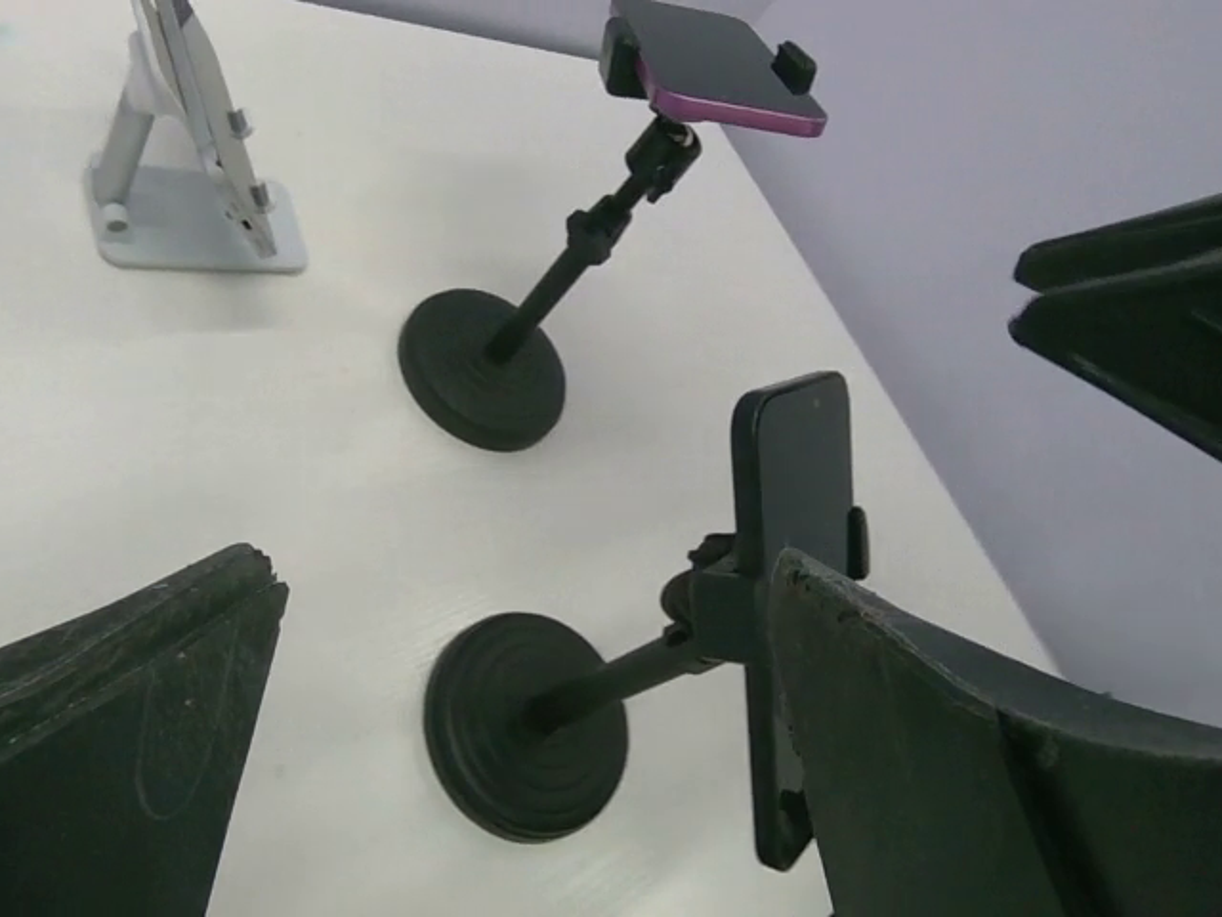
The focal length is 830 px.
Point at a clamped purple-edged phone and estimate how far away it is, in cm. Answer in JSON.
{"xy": [688, 58], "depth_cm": 34.3}
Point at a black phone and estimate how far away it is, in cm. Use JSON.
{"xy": [789, 419], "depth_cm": 23.9}
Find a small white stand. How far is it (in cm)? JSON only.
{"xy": [161, 220], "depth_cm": 43.8}
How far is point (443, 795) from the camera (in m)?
0.383
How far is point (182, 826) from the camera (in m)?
0.111
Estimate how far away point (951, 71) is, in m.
0.741
